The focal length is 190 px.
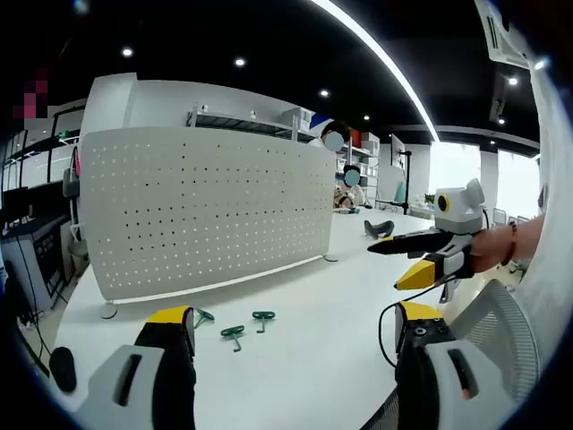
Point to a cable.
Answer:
(380, 333)

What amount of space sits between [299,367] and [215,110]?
308.6 centimetres

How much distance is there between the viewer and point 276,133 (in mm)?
2936

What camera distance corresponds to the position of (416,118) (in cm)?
352.9

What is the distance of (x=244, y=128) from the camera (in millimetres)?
2591

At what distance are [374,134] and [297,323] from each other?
578.8cm

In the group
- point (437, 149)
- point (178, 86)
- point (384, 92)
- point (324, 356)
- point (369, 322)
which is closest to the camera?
point (324, 356)

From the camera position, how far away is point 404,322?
77 millimetres

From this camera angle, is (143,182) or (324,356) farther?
(143,182)

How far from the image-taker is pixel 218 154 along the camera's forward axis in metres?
0.374

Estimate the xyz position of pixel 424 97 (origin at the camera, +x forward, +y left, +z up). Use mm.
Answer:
(2415, -2626, 2399)

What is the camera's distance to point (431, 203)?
10.027 ft

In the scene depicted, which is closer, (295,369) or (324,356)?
(295,369)

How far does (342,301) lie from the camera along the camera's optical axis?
402 millimetres

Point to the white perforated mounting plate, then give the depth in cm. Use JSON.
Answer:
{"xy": [206, 210], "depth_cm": 38.3}

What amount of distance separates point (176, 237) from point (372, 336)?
0.438 meters

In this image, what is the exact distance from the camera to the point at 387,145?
481.0cm

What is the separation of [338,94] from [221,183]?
381.2 centimetres

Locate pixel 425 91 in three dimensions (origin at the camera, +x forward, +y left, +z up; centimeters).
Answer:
(223.8, -252.3, 239.0)
